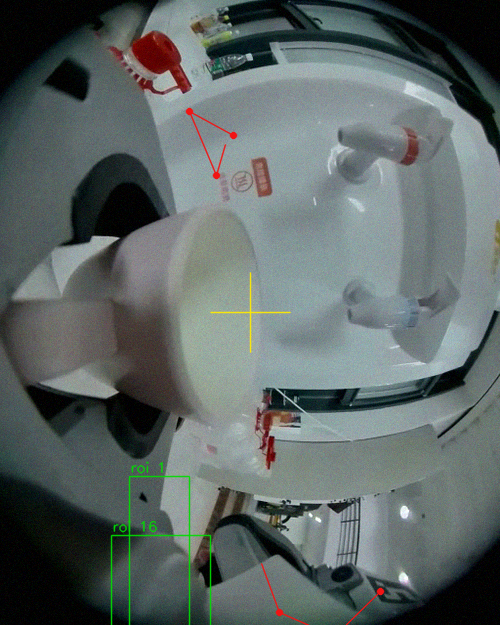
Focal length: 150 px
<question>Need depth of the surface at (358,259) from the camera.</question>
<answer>~3.9 inches.</answer>
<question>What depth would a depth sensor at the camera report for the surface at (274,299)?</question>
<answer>~5.1 inches.</answer>
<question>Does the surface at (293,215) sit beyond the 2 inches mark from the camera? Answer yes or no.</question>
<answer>Yes.</answer>
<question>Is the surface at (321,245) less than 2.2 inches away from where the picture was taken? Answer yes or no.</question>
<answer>No.</answer>
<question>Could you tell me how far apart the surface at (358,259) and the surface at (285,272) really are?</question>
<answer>~2.4 inches.</answer>
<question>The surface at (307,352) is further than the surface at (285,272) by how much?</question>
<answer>~0.9 inches.</answer>
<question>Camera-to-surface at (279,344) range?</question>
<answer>~5.8 inches.</answer>
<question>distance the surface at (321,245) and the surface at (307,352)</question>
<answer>~3.9 inches.</answer>
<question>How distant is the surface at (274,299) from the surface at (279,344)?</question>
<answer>~1.9 inches.</answer>
